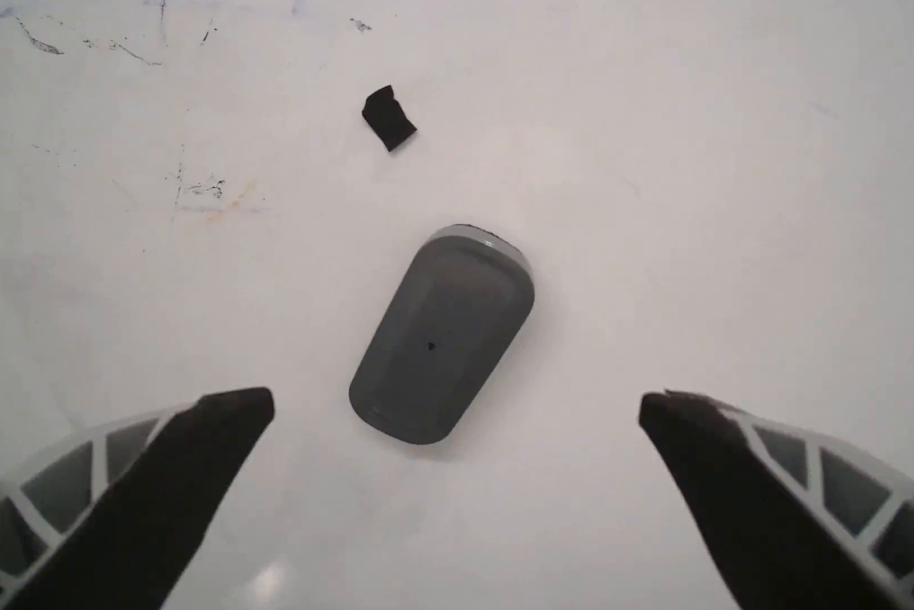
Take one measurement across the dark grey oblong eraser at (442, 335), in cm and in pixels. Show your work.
Real size: about 5.7 cm
Endpoints: (389, 305), (495, 365)
Size in pixels = sqrt((495 - 389)^2 + (365 - 305)^2) = 122 px
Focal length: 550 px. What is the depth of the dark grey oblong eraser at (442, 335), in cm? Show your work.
Depth = focal length * real size / size in pixels = 550 * 5.7 / 122 = 25.7 cm
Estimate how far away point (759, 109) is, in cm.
21.5
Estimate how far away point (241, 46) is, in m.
0.238
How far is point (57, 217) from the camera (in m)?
0.290
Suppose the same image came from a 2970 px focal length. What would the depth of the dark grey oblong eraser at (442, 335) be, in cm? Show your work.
Depth = focal length * real size / size in pixels = 2970 * 5.7 / 122 = 138.8 cm
